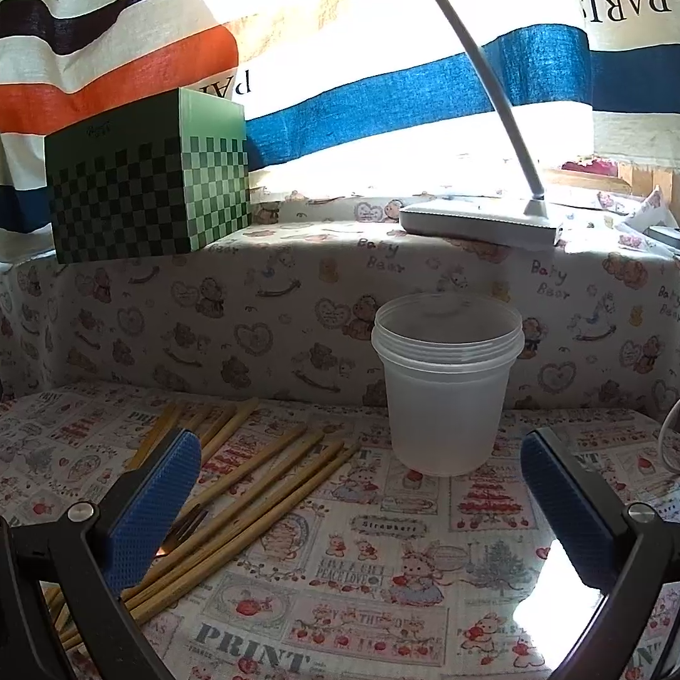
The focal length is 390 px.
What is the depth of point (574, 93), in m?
0.21
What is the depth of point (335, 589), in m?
0.16
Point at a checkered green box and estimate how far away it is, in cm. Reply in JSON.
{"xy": [151, 175], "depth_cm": 25.2}
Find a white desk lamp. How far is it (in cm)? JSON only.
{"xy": [488, 220], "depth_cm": 26.4}
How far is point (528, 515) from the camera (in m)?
0.20
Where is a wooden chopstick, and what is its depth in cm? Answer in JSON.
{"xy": [179, 587], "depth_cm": 14.5}
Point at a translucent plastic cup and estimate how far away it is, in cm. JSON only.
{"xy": [447, 350], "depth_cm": 20.0}
